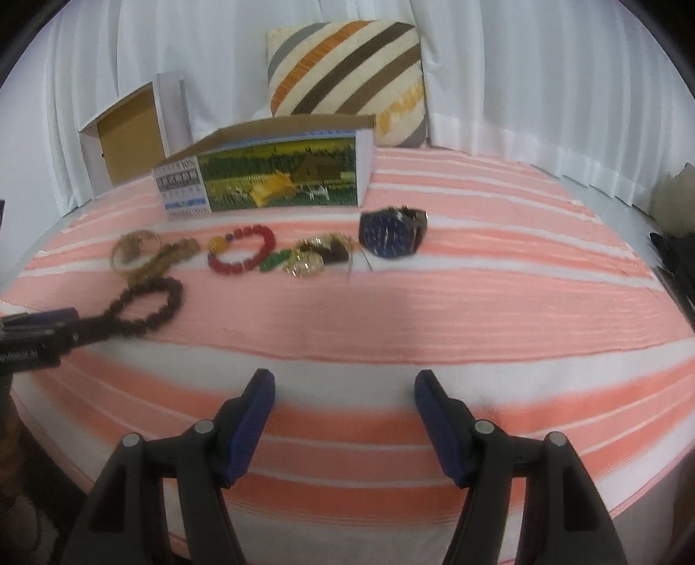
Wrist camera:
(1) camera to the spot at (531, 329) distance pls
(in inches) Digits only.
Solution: 5.6
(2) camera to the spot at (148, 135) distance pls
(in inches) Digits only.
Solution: 23.2
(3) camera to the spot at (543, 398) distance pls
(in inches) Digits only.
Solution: 4.1
